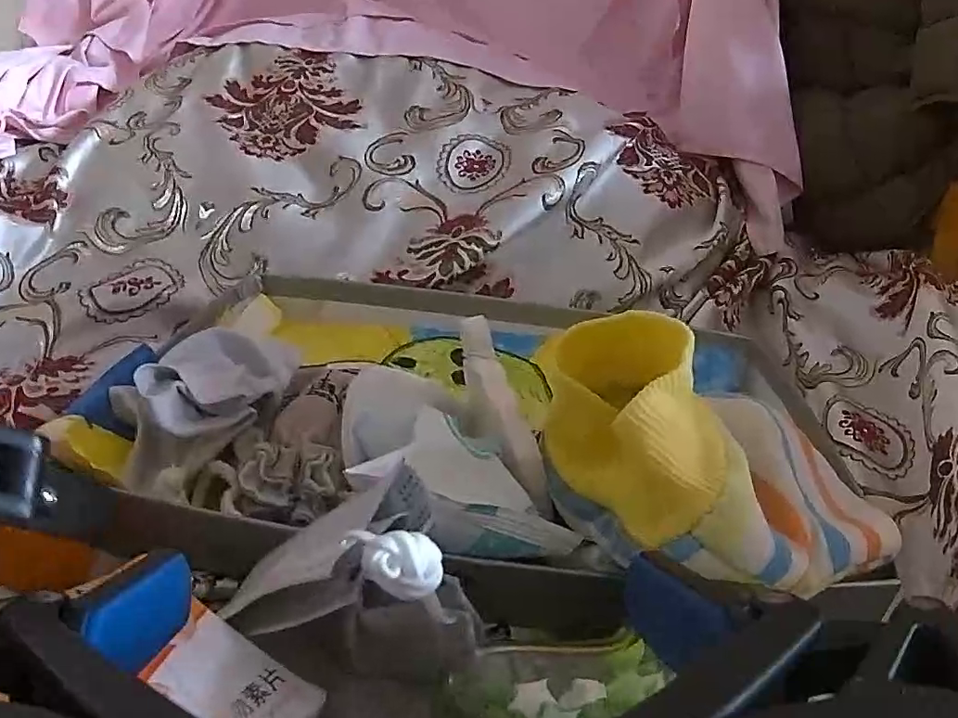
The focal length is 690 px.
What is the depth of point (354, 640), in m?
0.18
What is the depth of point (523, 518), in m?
0.22
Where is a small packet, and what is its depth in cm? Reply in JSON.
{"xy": [234, 684], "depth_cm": 17.8}
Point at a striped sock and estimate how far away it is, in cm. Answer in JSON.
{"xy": [809, 525], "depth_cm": 19.9}
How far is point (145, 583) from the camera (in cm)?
10.6
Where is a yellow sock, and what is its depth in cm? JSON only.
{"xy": [640, 422], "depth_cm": 18.2}
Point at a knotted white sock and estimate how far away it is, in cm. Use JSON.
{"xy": [400, 563], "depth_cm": 14.6}
